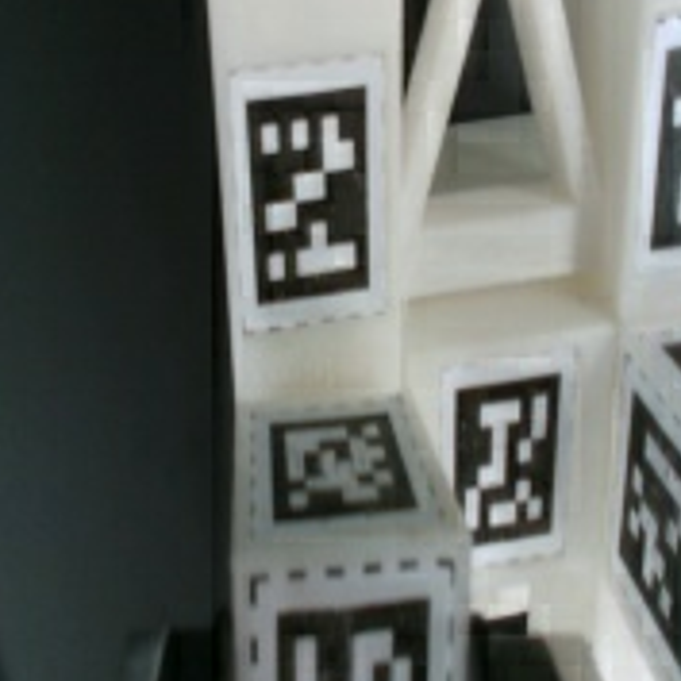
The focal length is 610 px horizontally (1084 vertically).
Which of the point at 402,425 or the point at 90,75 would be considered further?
the point at 90,75

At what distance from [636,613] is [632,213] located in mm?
43

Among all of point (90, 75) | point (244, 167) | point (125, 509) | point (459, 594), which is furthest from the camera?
point (125, 509)

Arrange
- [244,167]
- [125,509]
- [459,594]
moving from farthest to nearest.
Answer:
1. [125,509]
2. [244,167]
3. [459,594]

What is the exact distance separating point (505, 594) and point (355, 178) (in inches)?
2.40

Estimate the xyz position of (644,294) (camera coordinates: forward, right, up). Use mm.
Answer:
(118, 57, 5)

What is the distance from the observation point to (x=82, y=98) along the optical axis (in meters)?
0.19

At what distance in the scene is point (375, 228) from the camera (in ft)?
0.36

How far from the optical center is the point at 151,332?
21.0cm

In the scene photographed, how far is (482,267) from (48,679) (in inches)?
7.95

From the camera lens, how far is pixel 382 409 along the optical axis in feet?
0.37

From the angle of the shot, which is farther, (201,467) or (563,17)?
(201,467)

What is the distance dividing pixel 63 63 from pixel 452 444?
0.463 ft

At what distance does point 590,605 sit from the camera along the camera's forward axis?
0.13m

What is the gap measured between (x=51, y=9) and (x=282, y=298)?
120mm

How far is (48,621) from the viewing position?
0.756 ft

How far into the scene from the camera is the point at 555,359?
0.12 metres

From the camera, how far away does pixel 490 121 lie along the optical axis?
202mm

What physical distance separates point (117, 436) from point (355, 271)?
0.14 meters

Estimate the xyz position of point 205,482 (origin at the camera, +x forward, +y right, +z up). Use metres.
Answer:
(0.225, -0.050, -0.030)

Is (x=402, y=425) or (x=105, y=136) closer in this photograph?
(x=402, y=425)

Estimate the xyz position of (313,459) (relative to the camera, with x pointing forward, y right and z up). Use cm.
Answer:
(8.6, -0.4, -1.0)

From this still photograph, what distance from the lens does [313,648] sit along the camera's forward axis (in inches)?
2.95
